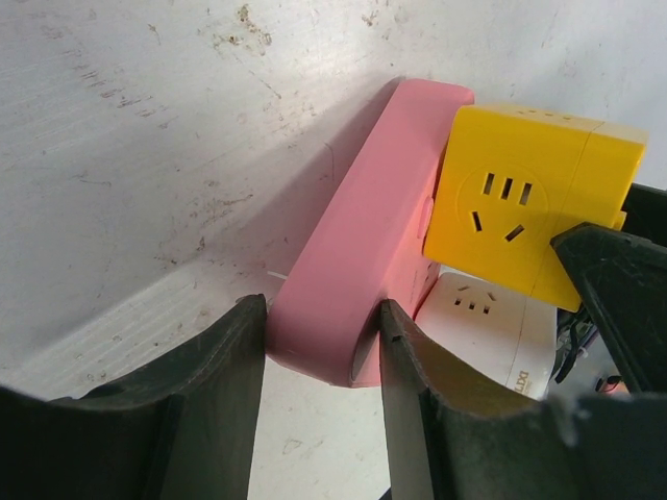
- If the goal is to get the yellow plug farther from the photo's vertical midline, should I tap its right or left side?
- Left
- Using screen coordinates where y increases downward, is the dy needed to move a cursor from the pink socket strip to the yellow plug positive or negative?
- Negative
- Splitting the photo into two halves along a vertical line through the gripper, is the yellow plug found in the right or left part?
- Right
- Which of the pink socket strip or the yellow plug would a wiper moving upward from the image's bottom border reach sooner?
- The pink socket strip
